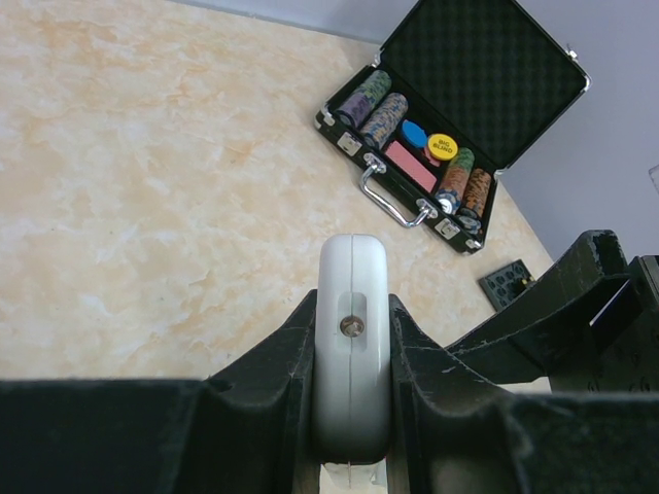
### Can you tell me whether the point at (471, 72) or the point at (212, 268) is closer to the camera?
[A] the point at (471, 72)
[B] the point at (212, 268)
B

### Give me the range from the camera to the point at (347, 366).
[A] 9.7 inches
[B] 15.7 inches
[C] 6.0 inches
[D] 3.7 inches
D

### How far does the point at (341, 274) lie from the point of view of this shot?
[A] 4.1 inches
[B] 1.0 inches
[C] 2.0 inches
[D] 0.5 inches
A

